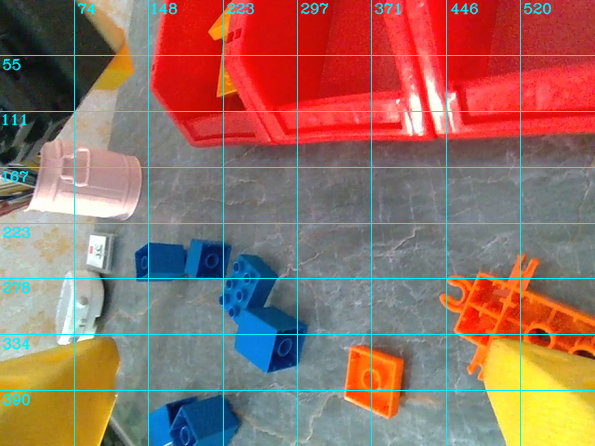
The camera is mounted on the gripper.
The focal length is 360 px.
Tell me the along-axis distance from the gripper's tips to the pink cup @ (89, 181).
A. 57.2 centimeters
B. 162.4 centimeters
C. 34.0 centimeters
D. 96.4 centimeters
C
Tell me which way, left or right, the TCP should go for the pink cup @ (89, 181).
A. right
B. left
B
